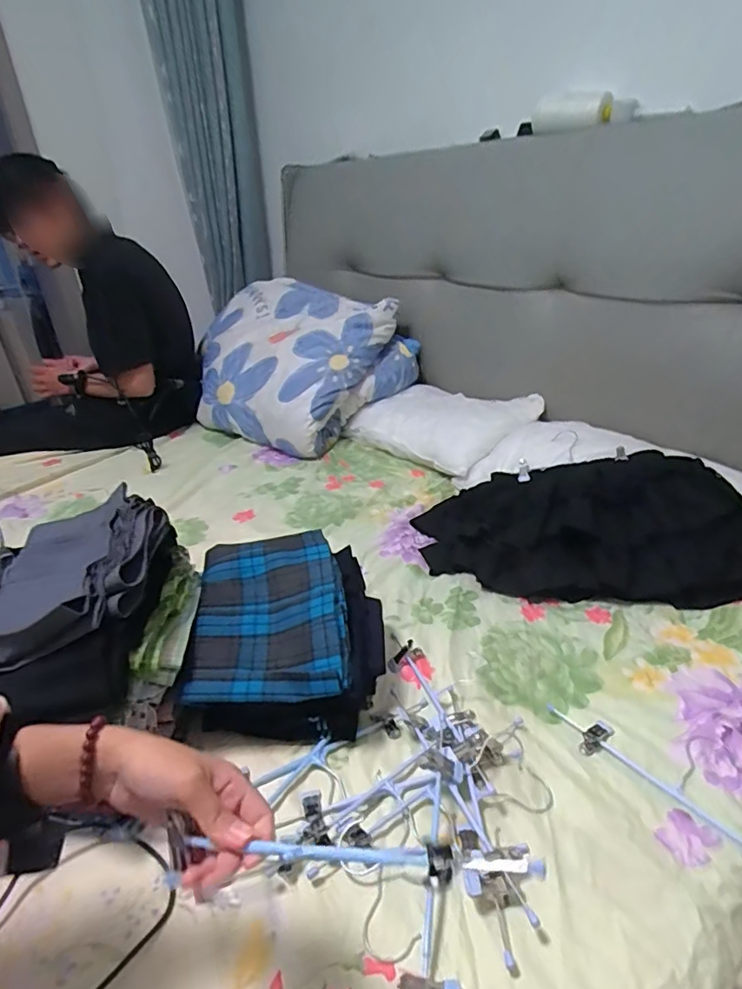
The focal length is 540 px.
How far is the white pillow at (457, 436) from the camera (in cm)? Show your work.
Endpoints: (365, 406), (536, 421)
Real span ~ 42.3 cm
Apparent span = sqrt((536 - 365)**2 + (421 - 406)**2) = 172 px
Depth = focal length * real span / apparent span = 540 * 42.3 / 172 = 132.8 cm
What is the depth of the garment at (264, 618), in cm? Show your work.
Endpoints: (265, 539), (265, 703)
Real span ~ 22.0 cm
Apparent span = 703 - 539 = 164 px
Depth = focal length * real span / apparent span = 540 * 22.0 / 164 = 72.4 cm
